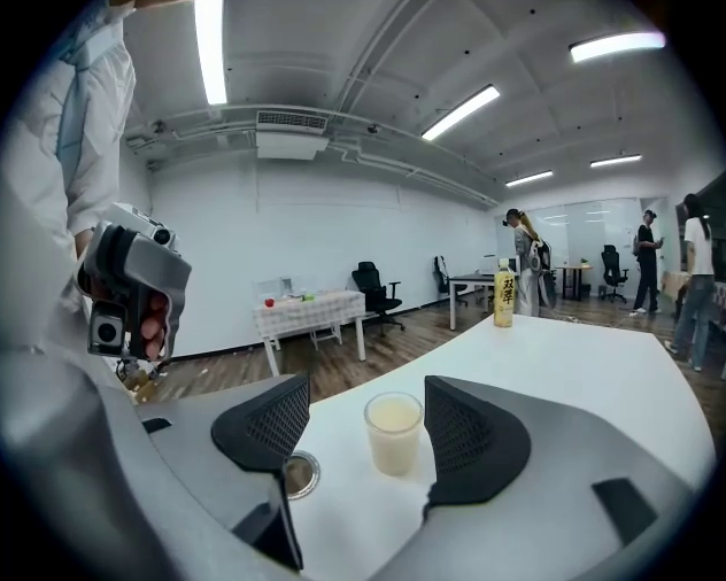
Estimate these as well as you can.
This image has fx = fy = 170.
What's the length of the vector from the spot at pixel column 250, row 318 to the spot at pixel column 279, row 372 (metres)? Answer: roughly 1.014 metres
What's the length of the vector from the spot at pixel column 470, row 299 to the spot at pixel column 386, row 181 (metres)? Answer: roughly 3.393 metres
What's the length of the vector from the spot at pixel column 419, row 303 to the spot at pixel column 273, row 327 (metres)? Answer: roughly 3.004 metres
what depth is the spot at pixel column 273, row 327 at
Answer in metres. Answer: roughly 1.312 metres
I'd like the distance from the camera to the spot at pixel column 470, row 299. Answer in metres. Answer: roughly 4.000 metres
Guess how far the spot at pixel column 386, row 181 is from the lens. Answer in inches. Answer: roughly 119.4 inches
